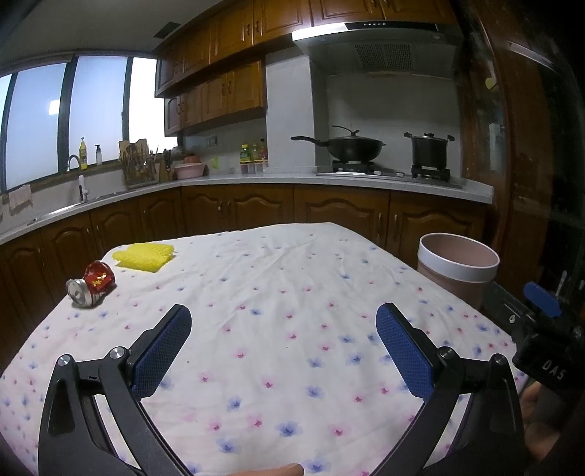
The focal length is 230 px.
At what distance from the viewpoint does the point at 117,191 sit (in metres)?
1.438

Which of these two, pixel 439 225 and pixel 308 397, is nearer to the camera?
pixel 308 397

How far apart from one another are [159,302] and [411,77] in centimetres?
167.2

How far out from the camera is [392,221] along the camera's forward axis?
88.0 cm

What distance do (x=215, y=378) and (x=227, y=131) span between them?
202.7 cm

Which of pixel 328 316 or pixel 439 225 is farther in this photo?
pixel 439 225

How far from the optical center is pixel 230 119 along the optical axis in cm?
161.8

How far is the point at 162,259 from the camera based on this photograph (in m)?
0.430

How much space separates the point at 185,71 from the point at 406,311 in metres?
2.080

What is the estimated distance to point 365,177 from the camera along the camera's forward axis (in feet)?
3.149

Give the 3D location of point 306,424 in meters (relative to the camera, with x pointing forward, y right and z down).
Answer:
(0.132, 0.020, 0.143)

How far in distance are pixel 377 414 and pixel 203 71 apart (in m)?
1.992

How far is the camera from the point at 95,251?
3.218 feet

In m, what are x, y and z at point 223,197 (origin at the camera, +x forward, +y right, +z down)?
(1.318, -0.348, -0.265)

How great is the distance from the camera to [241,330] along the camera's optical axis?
0.812 ft

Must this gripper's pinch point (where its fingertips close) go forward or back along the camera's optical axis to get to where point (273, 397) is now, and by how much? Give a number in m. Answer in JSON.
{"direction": "forward", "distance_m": 0.031}

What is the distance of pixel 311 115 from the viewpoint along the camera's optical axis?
118.9 centimetres

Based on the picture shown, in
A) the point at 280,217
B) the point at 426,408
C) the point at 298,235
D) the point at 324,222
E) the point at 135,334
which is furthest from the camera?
the point at 280,217

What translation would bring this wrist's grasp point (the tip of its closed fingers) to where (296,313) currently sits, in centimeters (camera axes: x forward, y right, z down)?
(14.5, 1.9, 5.7)

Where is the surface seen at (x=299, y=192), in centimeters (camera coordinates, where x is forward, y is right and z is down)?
(106.5, 8.7, -23.1)

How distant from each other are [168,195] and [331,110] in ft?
4.210

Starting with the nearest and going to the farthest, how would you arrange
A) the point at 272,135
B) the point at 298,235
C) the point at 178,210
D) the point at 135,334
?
the point at 135,334, the point at 298,235, the point at 272,135, the point at 178,210

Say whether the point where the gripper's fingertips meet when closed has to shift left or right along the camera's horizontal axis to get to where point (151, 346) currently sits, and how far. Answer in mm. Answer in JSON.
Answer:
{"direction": "left", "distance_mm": 50}

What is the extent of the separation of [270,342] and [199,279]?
0.630ft

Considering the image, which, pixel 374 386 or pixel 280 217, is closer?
pixel 374 386

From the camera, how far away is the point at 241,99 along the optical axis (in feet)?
4.382

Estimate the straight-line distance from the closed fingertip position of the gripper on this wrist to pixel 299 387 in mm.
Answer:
105
